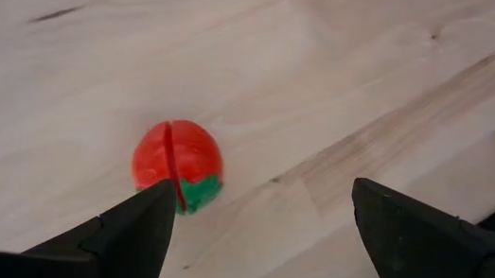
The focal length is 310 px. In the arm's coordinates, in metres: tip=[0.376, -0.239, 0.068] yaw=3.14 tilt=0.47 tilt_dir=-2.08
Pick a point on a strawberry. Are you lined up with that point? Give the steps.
Strawberry: at (177, 164)
Spot straight below the gripper: (217, 177)
Offset right in the picture ≈ -0.026 m
Offset up in the picture ≈ 0.009 m
Picture right, in the arm's axes = (cos(yaw), sin(yaw)) = (cos(3.14), sin(3.14)) = (-1.000, 0.002)
Picture up, in the arm's axes = (-sin(yaw), cos(yaw)) = (-0.002, -1.000)
Move = offset right × picture right + offset up × picture up = -0.026 × (-1.000, 0.002) + 0.009 × (-0.002, -1.000) = (0.026, -0.009) m
New position = tip + move = (0.376, -0.239) + (0.026, -0.009) = (0.402, -0.248) m
Distance to move = √(0.026² + (-0.009)²) = 0.028 m
Lined up (within 0.02 m)? 0.028 ≥ 0.02, so no
